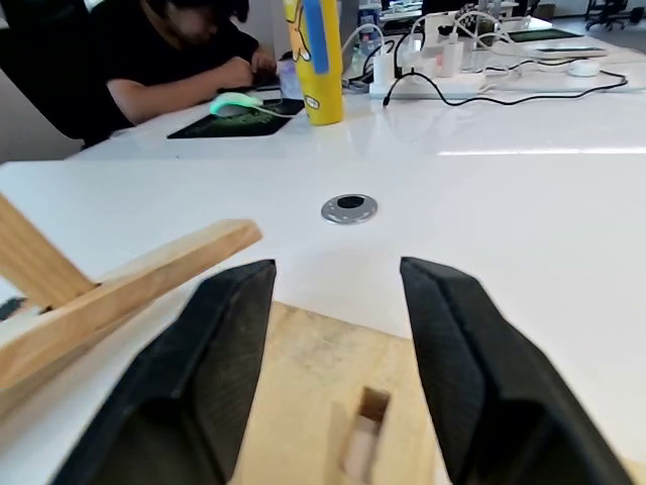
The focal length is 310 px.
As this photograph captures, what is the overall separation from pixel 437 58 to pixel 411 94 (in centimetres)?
8.7

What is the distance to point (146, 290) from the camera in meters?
0.17

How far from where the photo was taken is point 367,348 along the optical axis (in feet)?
0.53

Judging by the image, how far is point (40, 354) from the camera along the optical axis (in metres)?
0.14

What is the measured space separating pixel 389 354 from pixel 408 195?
21.3cm

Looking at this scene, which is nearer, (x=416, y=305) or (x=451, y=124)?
(x=416, y=305)

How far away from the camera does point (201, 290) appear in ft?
0.24

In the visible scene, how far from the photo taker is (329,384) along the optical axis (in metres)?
0.15

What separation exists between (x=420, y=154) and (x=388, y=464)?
376 mm

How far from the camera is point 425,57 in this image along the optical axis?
64.3cm

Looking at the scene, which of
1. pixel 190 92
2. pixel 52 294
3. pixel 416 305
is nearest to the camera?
pixel 416 305

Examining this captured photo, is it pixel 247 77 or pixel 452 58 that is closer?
pixel 452 58

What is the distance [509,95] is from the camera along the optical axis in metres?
0.55

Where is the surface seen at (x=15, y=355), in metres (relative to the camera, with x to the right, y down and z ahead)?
(-0.139, 0.044, 0.134)

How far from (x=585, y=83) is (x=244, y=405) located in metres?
0.76

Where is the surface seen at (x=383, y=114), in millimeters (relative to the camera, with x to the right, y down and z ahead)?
(104, -263, 571)

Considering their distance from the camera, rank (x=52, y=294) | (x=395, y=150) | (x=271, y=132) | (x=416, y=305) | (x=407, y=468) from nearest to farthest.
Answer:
1. (x=416, y=305)
2. (x=407, y=468)
3. (x=52, y=294)
4. (x=395, y=150)
5. (x=271, y=132)

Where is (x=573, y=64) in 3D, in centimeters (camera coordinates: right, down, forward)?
(48.5, -37.8, 59.5)

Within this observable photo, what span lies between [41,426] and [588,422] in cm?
24.7

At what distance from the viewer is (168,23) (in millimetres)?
849

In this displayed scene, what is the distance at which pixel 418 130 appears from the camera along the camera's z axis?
0.48 m

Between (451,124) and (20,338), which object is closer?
(20,338)

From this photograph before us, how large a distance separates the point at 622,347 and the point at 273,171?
39.7 cm
